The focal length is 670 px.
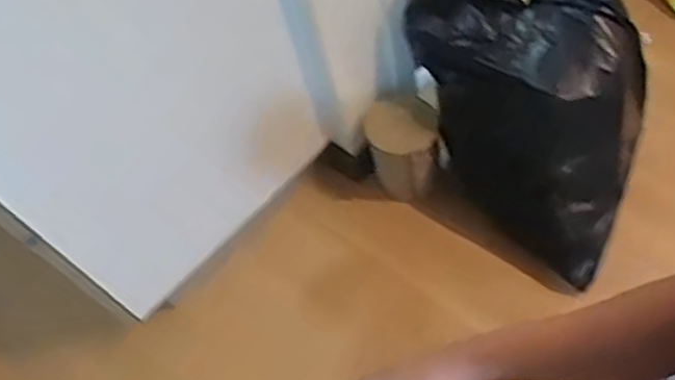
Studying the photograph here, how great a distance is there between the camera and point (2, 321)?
145.1cm

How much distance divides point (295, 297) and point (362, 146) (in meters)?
0.358

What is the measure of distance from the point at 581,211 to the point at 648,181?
0.274 metres

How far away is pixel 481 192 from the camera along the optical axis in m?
1.366

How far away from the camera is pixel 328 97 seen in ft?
4.240

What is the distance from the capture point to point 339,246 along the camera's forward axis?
4.615 ft

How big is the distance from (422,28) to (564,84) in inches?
11.28

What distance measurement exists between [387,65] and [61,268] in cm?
69.5

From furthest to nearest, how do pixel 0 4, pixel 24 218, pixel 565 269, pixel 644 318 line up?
pixel 565 269, pixel 24 218, pixel 0 4, pixel 644 318

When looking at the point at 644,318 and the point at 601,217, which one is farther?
the point at 601,217

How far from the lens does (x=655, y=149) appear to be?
140.0 cm

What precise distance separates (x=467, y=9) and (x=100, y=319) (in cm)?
96.0

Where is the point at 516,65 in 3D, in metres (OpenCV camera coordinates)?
(0.331, -0.229, 1.211)

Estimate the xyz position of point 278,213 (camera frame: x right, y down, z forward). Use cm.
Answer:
(-11.7, 5.3, 145.6)

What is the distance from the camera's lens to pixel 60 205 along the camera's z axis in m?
1.059

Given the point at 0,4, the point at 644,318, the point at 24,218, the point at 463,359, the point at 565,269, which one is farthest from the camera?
the point at 565,269

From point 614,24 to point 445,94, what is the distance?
34.5 centimetres

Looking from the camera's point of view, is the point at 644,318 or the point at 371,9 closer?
the point at 644,318

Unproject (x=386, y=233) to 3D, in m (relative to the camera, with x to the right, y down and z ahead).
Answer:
(0.108, 0.093, 1.409)

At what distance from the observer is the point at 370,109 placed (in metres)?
1.378

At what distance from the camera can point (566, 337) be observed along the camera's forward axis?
0.431 meters

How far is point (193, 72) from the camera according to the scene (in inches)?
41.41

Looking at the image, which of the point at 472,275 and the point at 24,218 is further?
the point at 472,275
